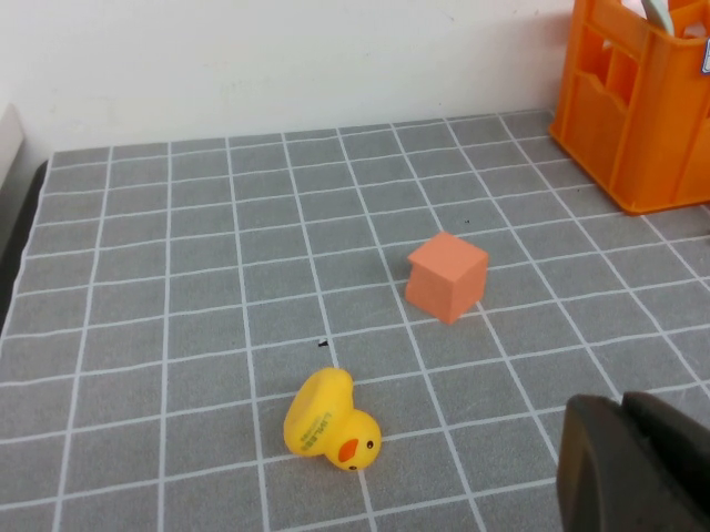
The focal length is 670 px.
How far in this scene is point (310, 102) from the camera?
1.990 feet

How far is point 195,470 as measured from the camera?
34.4 cm

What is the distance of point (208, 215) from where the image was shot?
519mm

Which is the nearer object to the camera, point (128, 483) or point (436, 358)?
point (128, 483)

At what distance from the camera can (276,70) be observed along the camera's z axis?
583 mm

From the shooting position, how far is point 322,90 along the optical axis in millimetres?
601

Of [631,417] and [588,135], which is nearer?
[631,417]

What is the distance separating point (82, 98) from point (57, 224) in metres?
0.13

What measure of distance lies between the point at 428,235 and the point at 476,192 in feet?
0.23

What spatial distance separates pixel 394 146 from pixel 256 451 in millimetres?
329

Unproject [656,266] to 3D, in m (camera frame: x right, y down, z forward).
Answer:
(0.209, -0.006, 0.462)

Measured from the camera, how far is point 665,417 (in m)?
0.10

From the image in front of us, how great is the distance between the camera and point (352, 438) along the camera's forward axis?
1.066 feet

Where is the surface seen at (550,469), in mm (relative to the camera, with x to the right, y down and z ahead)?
(101, 98, 341)

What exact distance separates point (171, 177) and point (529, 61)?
0.34m

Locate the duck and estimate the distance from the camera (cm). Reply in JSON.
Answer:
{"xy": [330, 418], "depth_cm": 32.2}

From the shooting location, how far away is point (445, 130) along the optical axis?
0.61m

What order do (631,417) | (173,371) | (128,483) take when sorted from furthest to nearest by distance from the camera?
(173,371), (128,483), (631,417)
